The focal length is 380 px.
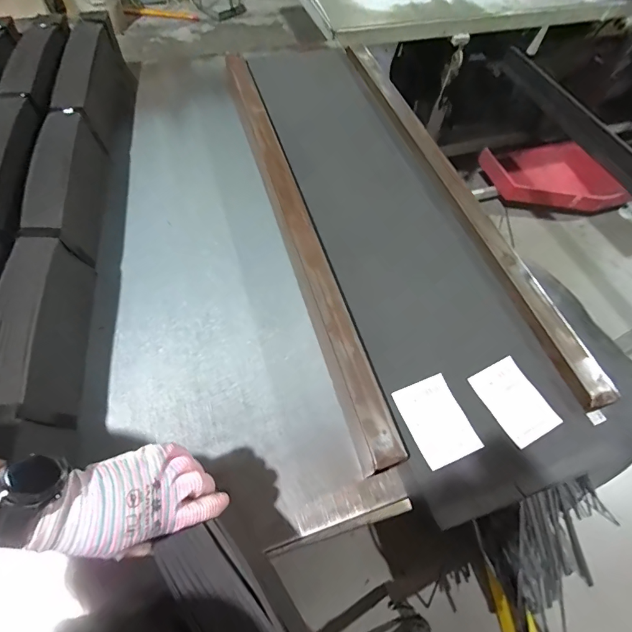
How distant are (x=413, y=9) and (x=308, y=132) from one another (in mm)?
790

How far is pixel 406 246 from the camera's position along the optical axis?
70.6cm

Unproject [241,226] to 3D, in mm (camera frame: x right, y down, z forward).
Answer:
(-138, -166, 710)

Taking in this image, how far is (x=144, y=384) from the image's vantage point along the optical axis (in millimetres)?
550

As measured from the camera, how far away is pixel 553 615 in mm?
1094

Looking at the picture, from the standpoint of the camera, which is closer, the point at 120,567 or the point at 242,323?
the point at 120,567

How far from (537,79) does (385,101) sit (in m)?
1.27

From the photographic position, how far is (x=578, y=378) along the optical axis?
1.689 ft

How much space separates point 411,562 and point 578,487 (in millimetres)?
600

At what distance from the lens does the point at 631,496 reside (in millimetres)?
1610

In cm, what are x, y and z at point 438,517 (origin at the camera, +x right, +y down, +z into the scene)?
(13.8, 22.7, 43.2)

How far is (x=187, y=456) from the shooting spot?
1.238 ft

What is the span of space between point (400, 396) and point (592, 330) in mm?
1044

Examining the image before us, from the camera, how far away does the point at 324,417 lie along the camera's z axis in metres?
0.53

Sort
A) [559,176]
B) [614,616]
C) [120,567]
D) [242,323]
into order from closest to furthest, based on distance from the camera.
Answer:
[120,567] → [242,323] → [614,616] → [559,176]

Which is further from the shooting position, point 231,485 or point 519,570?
point 519,570

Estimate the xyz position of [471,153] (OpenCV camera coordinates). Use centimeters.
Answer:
(81.4, -85.3, 201.1)

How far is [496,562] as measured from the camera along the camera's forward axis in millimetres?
1098

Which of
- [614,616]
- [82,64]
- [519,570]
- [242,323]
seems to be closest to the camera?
[242,323]

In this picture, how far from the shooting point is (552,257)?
5.613 feet

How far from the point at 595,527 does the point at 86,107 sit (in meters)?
2.25

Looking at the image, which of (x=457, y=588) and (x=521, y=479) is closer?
(x=521, y=479)

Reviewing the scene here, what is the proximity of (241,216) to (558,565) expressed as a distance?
1327 millimetres
